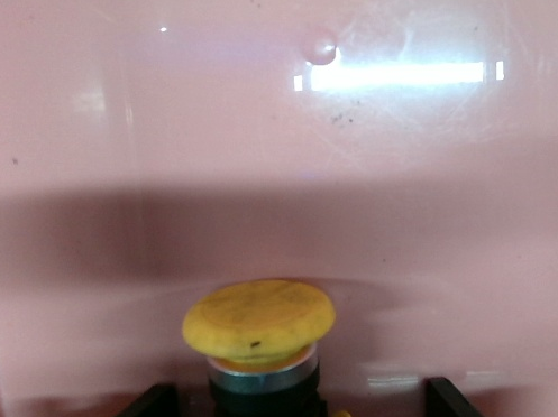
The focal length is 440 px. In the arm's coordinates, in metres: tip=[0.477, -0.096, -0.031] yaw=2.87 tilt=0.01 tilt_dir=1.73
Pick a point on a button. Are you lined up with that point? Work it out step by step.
Button: at (263, 385)
Going straight down, the gripper lands at: (306, 391)
Gap right in the picture ≈ -0.008 m
Gap up in the picture ≈ 0.027 m
Picture right, in the arm's axes = (cos(yaw), sin(yaw)) = (cos(2.87), sin(2.87)) = (-0.963, 0.268)
Picture up, in the arm's axes = (-sin(yaw), cos(yaw)) = (-0.268, -0.963)
Move = gap right · picture right + gap up · picture up = -0.008 · (-0.963, 0.268) + 0.027 · (-0.268, -0.963) = (0.000, -0.028) m
New position = tip + move = (0.477, -0.096) + (0.000, -0.028) = (0.477, -0.124) m
Distance to move = √(0.000² + (-0.028)²) = 0.028 m
Lined up (within 0.02 m)? 0.028 ≥ 0.02, so no
